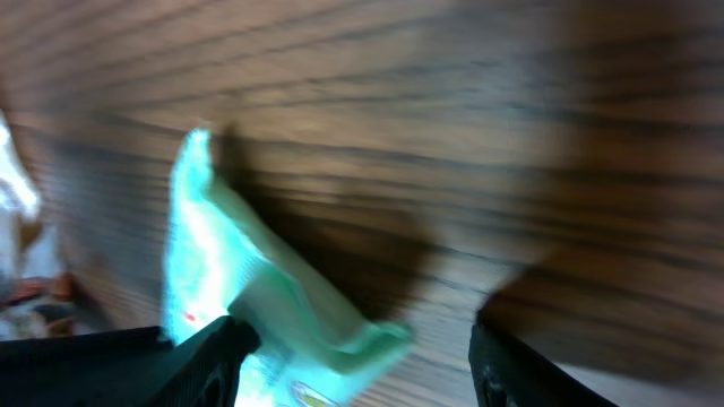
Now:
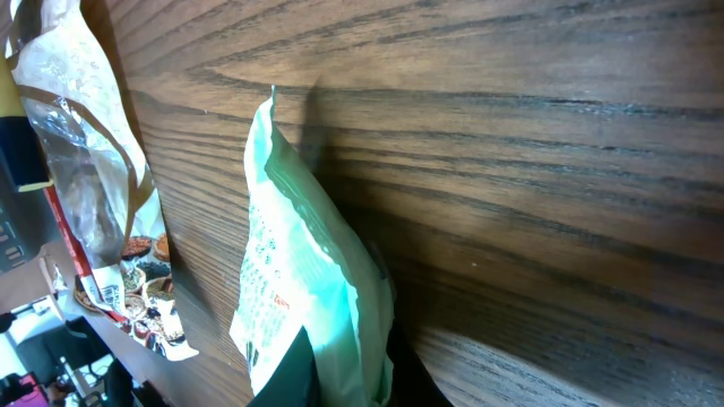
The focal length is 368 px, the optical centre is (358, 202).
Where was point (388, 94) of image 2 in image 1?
[291, 146]
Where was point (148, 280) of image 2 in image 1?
[47, 324]
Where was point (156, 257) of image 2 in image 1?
[55, 298]
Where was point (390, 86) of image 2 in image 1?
[292, 140]
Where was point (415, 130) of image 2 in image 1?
[314, 175]
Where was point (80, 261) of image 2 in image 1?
out of view
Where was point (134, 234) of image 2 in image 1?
[25, 276]
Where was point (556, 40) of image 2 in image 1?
[406, 116]
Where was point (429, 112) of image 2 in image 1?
[324, 161]
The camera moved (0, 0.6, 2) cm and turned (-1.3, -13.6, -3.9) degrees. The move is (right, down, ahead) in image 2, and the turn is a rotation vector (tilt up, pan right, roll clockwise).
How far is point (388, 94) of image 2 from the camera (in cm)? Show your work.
Same point in image 1: (291, 146)
Lens distortion: small
With the camera's turn undone = (291, 146) rotated by (1.3, 13.6, 3.9) degrees = (383, 137)
Shift in y = 137 - 94 = 43 px
Pixels from centre = 137 - 202 = -65 px
Depth = (focal length · move down - pixels from centre · move ahead) / shift = (368 · 0.6 - (-65) · 2) / 43 = (220.8 - (-130)) / 43 = 350.8 / 43 = 8.2 cm
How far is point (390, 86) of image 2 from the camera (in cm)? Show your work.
Same point in image 1: (292, 140)
Lens distortion: small
With the camera's turn undone = (292, 140) rotated by (1.3, 13.6, 3.9) degrees = (385, 131)
Shift in y = 131 - 86 = 45 px
Pixels from centre = 131 - 202 = -71 px
Depth = (focal length · move down - pixels from centre · move ahead) / shift = (368 · 0.6 - (-71) · 2) / 45 = (220.8 - (-142)) / 45 = 362.8 / 45 = 8.1 cm
